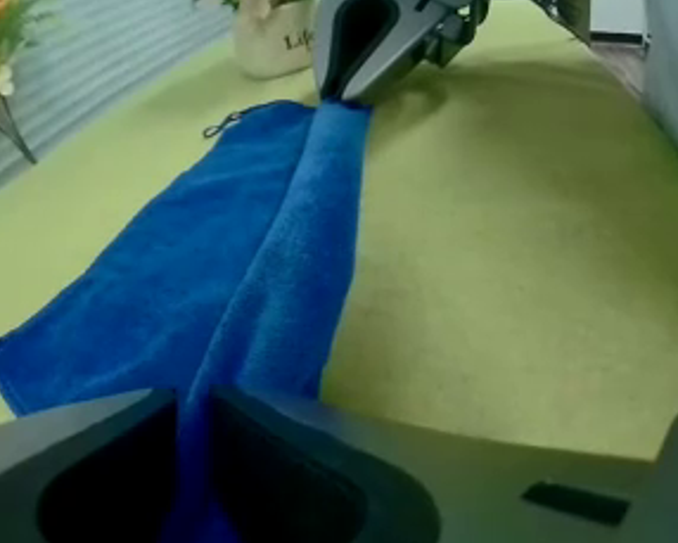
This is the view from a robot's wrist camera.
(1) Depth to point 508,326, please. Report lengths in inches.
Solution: 6
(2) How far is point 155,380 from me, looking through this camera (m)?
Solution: 0.13
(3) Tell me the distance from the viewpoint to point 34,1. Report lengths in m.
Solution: 0.19
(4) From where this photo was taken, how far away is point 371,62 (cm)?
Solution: 24
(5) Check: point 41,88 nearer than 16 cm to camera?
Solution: No
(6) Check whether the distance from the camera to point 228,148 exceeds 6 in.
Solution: Yes
